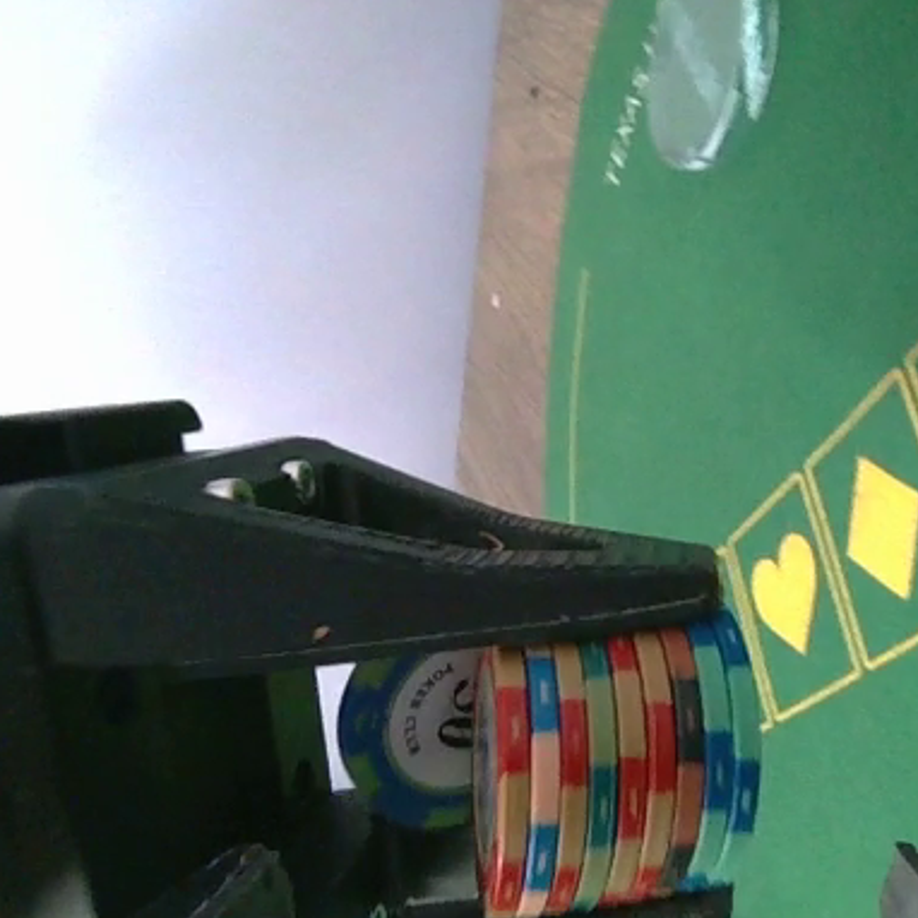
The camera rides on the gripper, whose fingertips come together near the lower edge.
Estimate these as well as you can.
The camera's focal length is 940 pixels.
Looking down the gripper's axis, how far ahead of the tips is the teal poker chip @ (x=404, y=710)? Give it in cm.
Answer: Roughly 4.0 centimeters ahead of the tips.
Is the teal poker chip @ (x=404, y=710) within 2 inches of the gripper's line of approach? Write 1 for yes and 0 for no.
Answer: 1
